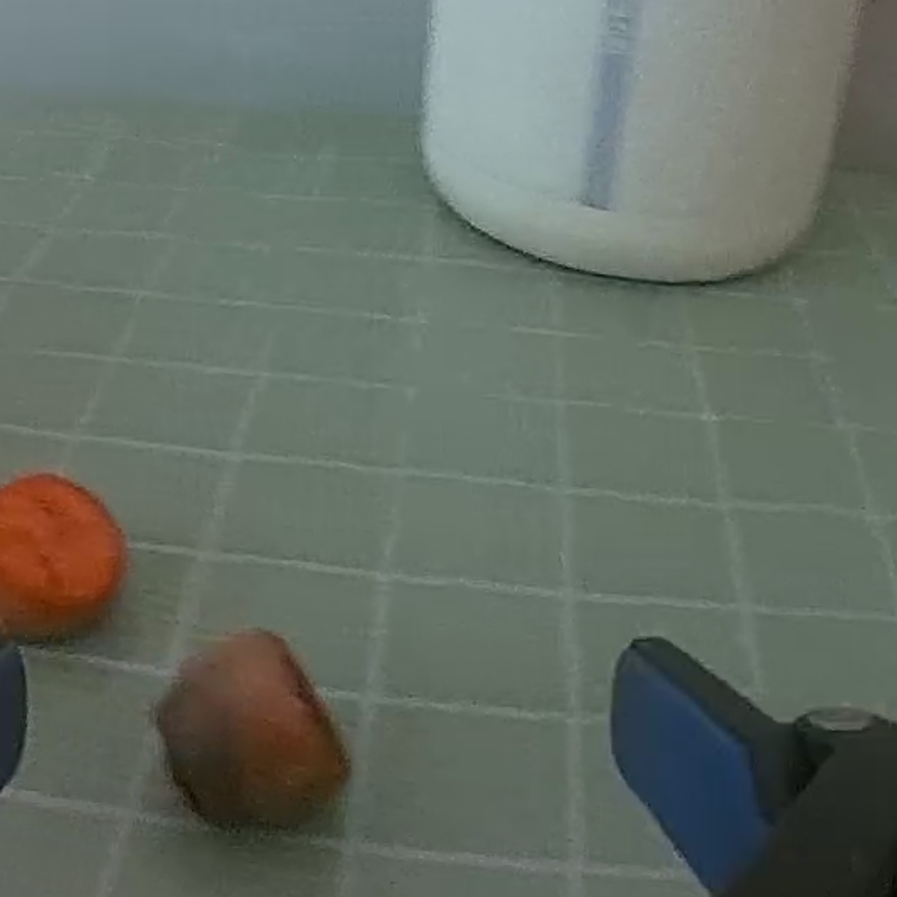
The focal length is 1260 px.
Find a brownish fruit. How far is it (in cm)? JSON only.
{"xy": [254, 748], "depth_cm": 18.4}
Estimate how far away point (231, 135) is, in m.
0.440
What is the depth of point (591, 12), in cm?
32.2
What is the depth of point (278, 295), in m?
0.348
